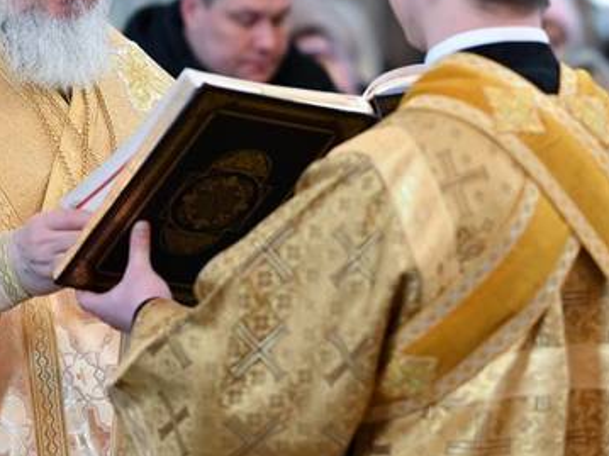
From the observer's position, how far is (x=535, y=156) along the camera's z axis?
2.83 metres

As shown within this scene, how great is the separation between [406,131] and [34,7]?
96 cm

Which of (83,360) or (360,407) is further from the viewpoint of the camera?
(83,360)

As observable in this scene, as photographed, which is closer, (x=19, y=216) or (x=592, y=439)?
(x=592, y=439)

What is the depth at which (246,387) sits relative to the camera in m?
2.78

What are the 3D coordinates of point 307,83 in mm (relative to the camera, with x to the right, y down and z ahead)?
(7, -299, 5588)

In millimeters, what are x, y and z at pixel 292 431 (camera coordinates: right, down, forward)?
(-12, 209, 2775)

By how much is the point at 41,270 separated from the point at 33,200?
0.46m

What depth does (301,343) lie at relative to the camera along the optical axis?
2.76 meters

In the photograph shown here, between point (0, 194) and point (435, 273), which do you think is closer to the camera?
point (435, 273)

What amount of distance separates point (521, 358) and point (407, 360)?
0.45ft

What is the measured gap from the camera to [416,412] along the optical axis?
282 cm

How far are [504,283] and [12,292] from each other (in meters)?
0.74

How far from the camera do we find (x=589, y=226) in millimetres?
2864

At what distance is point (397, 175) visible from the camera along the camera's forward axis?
2751 millimetres

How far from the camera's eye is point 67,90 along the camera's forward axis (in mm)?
3745

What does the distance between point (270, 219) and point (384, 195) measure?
0.14 metres

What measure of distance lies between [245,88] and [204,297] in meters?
0.22

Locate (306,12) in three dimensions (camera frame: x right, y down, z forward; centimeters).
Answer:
(0, -60, 747)

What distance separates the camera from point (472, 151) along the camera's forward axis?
9.17 feet

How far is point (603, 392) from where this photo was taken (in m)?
2.92
